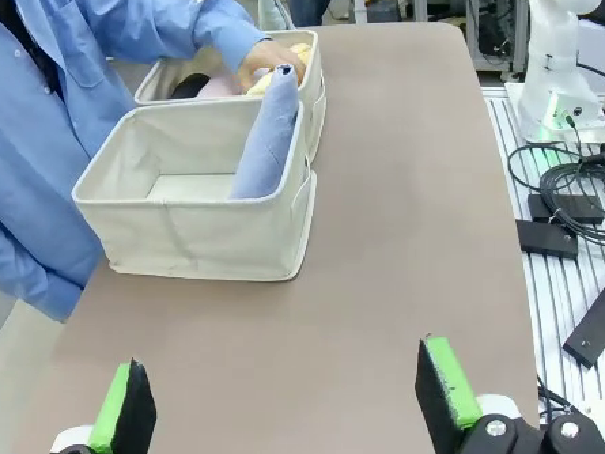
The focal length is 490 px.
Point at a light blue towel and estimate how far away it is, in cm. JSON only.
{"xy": [267, 147], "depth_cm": 62.9}
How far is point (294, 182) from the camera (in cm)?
59.4
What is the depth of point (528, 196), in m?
0.80
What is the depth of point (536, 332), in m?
0.63
